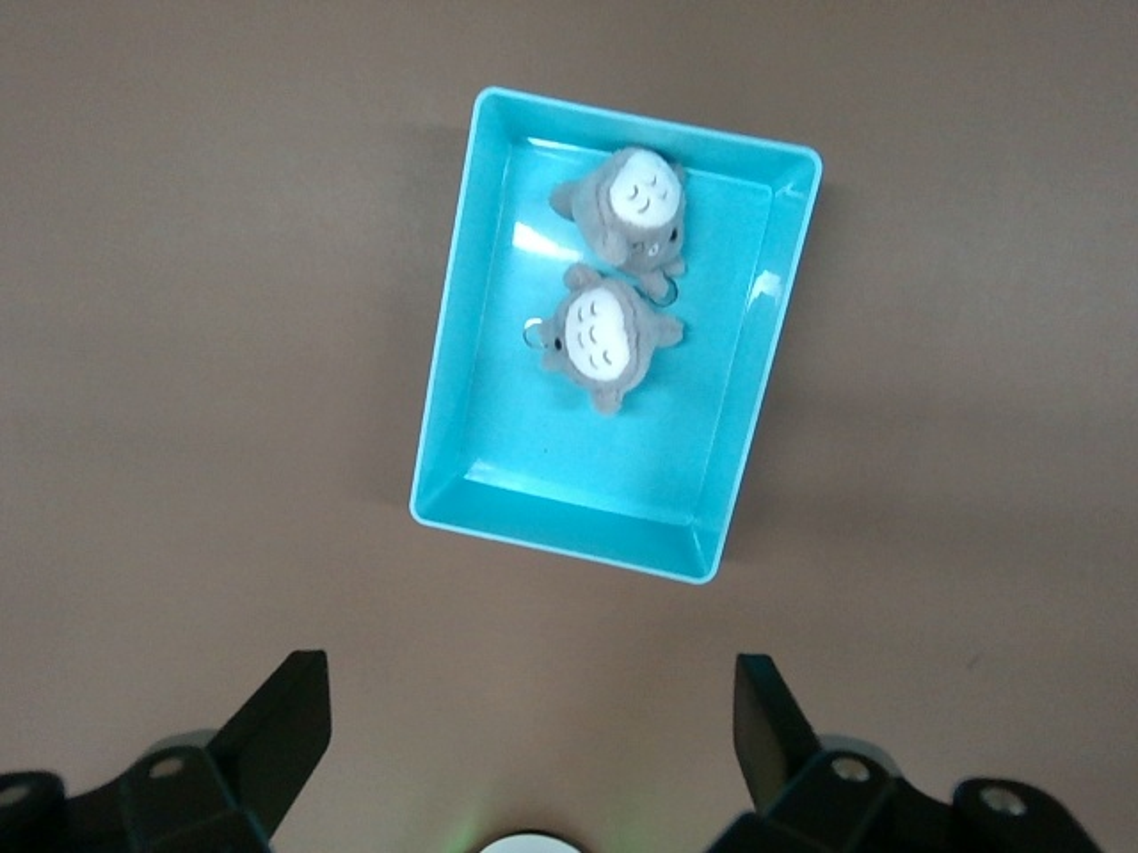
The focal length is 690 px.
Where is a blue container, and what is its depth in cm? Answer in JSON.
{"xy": [520, 466], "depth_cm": 62.4}
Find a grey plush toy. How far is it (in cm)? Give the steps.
Position in the image: (626, 208)
Opposite edges: (599, 257), (673, 164)
Size in the image = √((673 − 599)² + (257 − 164)²) = 119 px
True size ≈ 8.7 cm
Depth = focal length × true size / size in the image = 690 × 8.7 / 119 = 50.4 cm
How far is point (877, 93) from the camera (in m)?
0.542
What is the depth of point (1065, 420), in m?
0.584
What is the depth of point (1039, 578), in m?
0.614
